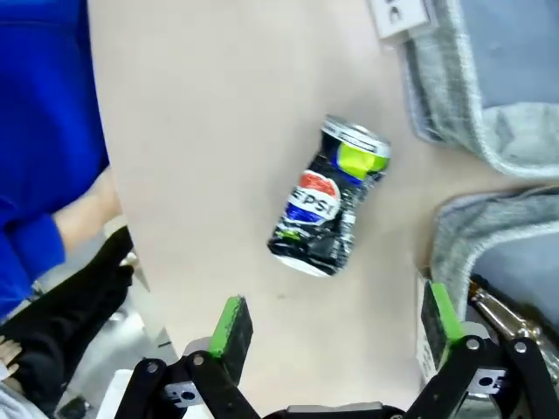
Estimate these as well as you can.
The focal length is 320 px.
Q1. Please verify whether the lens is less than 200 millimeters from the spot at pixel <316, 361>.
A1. No

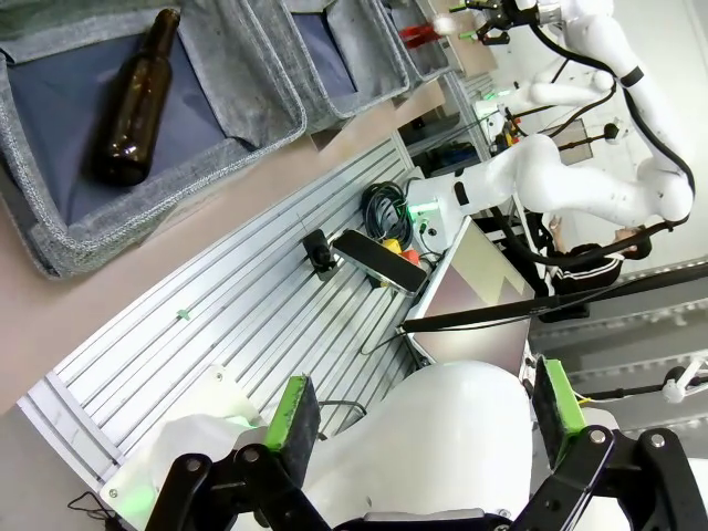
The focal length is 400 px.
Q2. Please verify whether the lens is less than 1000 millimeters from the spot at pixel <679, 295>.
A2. No

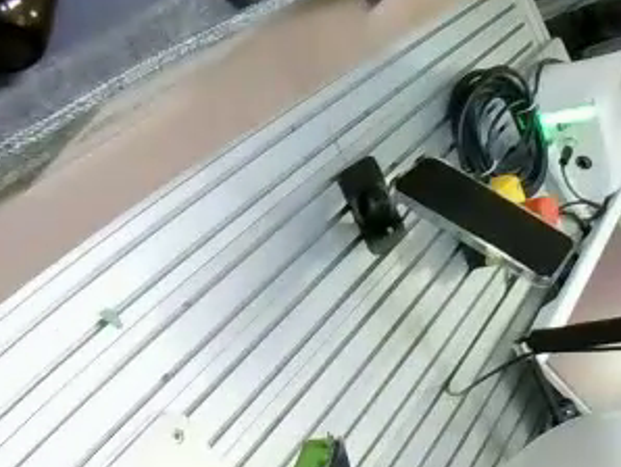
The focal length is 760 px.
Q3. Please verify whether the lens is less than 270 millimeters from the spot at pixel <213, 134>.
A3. No

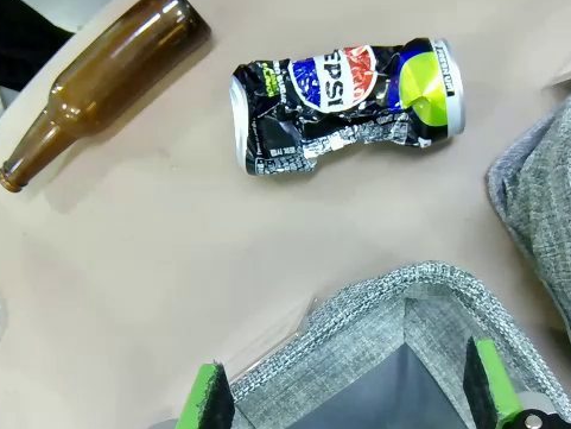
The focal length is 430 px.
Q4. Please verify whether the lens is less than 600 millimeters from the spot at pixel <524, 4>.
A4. Yes

